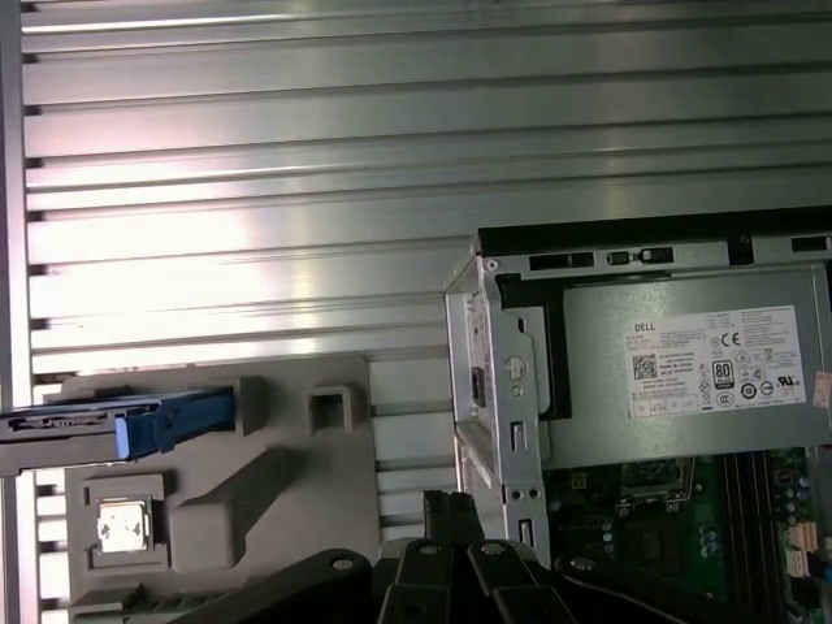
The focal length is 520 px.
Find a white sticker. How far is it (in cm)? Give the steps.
Location: (715, 360)
Opposite edges: (626, 370), (800, 353)
Span in the image = sqrt((800 - 626)^2 + (370 - 353)^2) = 175 px
True span ≈ 7.7 cm
Distance from the camera = focal length * true span / span in the image = 520 * 7.7 / 175 = 22.9 cm
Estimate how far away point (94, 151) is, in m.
0.38
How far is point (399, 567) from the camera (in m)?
0.10
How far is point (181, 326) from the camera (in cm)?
37.2
